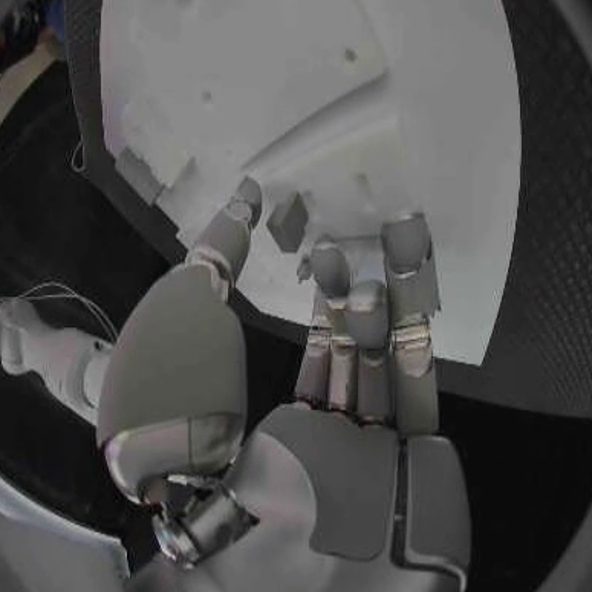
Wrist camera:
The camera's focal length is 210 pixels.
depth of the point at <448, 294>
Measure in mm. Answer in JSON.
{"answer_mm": 129}
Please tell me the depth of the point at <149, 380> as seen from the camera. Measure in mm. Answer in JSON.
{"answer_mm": 44}
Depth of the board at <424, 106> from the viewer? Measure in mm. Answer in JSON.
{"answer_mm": 61}
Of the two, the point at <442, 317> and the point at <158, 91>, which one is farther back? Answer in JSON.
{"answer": "point at <442, 317>"}
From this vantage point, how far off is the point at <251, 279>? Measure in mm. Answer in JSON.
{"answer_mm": 299}
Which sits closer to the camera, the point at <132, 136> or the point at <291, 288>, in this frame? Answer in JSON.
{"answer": "point at <132, 136>"}
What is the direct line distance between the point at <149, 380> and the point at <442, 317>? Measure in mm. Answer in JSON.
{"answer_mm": 195}
